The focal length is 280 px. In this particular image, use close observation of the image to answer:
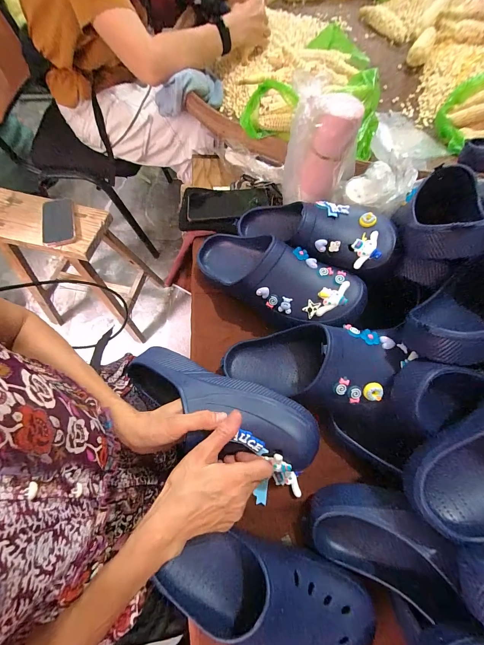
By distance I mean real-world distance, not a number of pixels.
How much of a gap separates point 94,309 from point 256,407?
1.170m

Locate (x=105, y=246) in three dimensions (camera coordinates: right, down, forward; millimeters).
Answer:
(-683, -379, 1378)

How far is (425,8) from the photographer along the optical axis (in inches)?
35.32

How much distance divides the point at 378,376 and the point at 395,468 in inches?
4.80

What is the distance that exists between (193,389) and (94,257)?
51.00 inches

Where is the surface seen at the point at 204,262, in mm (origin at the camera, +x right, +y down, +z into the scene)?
(-73, -116, 529)

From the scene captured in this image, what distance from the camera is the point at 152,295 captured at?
4.238 ft

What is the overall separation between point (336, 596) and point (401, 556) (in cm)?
9.3

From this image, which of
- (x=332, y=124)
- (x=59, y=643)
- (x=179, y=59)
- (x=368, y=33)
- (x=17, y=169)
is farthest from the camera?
(x=17, y=169)

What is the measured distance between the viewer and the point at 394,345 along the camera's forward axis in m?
0.374

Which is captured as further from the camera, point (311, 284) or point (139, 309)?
point (139, 309)

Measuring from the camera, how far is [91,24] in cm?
64.6

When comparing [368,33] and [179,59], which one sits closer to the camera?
[179,59]

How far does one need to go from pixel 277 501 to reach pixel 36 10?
50.52 inches

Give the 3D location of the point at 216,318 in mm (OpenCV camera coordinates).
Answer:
(-48, -8, 512)

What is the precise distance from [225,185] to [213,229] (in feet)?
0.513

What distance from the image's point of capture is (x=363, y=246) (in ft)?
1.355

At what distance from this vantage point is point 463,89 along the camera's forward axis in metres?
0.702

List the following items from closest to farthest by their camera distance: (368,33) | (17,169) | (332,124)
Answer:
1. (332,124)
2. (368,33)
3. (17,169)

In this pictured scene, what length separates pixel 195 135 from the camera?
0.844 m

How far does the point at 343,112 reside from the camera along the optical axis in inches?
15.03

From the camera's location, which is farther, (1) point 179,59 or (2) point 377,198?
(1) point 179,59

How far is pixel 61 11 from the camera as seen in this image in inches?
26.48
